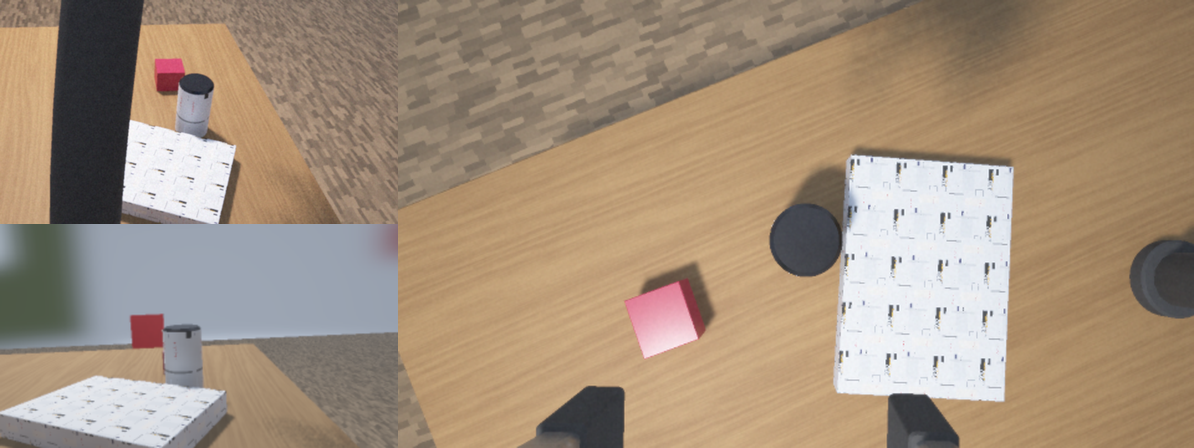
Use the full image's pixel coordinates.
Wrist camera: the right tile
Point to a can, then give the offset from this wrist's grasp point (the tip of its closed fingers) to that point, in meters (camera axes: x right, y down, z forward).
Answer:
[806, 241], offset (0.019, -0.032, 0.302)

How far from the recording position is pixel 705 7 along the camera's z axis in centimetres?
124.7

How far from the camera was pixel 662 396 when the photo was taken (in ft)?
1.698

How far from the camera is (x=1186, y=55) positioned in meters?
0.568

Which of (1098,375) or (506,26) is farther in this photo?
(506,26)

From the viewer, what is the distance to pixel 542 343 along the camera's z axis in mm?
514

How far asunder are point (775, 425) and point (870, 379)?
0.399 feet

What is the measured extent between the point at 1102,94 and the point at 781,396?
1.710ft

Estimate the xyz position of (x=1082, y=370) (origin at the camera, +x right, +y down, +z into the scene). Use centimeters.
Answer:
(33.4, 17.2, 54.2)

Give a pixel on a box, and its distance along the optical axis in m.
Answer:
[666, 317], 0.471 m

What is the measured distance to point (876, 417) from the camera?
1.732 ft

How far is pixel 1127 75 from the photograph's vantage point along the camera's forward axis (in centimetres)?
56.3

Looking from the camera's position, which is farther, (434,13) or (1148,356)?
(434,13)

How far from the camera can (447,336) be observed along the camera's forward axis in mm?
509

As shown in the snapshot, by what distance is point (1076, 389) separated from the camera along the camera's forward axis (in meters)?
0.541

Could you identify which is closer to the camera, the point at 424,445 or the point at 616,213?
the point at 616,213

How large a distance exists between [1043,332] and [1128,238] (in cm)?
15.3

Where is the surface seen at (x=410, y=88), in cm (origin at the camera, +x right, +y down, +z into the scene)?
(-99.3, -34.7, 119.9)

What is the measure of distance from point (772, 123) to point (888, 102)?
13.8 cm
